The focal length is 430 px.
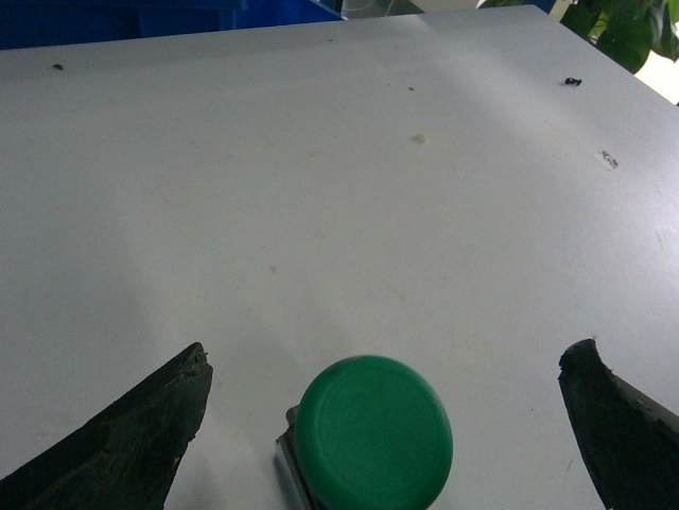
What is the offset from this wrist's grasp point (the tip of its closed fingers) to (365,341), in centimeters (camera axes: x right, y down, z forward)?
(0.0, 1.2, 9.2)

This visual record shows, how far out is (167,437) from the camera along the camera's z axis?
0.277 feet

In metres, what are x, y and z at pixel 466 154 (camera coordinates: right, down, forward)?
(0.084, -0.075, 0.296)

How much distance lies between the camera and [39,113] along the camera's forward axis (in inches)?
9.27

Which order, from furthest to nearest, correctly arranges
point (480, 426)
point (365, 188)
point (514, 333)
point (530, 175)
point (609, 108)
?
point (609, 108) > point (530, 175) > point (365, 188) > point (514, 333) > point (480, 426)

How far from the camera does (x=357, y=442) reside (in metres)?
0.091

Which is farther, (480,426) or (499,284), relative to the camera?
(499,284)

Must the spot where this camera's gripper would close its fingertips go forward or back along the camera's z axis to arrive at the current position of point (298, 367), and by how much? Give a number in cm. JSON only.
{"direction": "forward", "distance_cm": 7.8}

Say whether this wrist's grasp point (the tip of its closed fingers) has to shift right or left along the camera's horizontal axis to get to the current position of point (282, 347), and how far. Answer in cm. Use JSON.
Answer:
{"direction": "left", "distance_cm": 3.5}

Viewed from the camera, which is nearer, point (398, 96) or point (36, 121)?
point (36, 121)

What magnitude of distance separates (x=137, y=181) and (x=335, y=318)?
12.5 cm

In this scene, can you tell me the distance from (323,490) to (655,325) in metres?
0.235

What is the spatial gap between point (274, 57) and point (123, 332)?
0.769 feet

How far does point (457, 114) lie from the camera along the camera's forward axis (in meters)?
0.325

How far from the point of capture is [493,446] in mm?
176

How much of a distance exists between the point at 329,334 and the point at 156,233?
0.095 m

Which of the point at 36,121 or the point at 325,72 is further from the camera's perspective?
the point at 325,72

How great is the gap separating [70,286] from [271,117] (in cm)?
15.6

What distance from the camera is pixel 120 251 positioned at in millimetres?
194

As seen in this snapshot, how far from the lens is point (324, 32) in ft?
1.170

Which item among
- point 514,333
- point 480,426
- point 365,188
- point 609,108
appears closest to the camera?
point 480,426

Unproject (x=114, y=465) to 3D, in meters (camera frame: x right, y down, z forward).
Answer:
(-0.037, 0.033, 0.069)

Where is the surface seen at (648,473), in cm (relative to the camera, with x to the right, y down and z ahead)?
(5.4, 3.8, 7.6)

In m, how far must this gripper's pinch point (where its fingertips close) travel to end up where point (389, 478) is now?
0.025

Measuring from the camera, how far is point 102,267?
187 mm

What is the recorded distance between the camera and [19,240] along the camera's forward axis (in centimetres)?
18.7

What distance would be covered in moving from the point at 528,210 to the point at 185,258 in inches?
8.21
